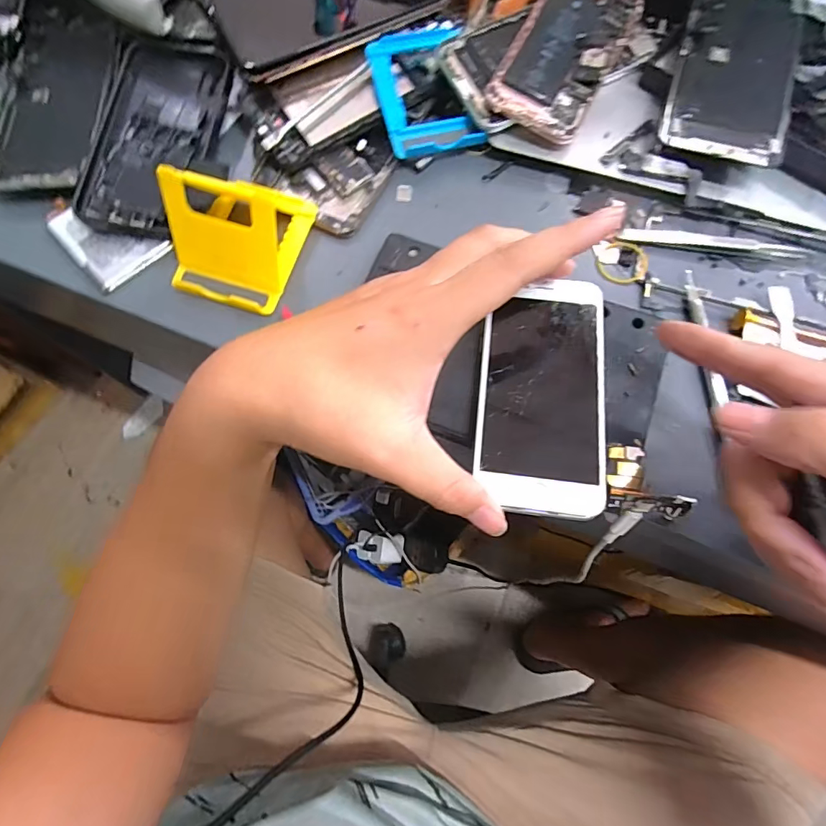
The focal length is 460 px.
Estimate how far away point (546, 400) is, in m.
0.24
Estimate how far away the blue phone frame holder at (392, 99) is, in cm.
32.0
